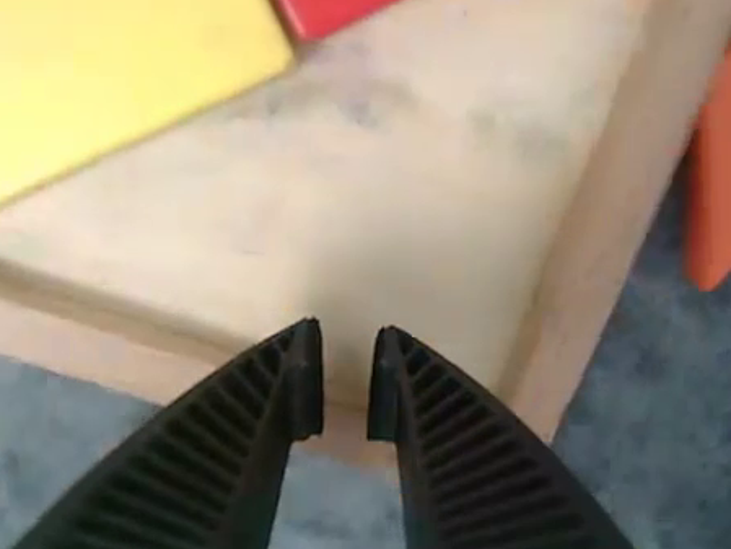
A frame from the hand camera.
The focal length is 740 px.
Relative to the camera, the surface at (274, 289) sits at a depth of 5.0 inches.
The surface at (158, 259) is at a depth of 4.9 inches.
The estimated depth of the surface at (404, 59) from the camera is 4.6 inches.
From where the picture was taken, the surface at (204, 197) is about 4.8 inches away.
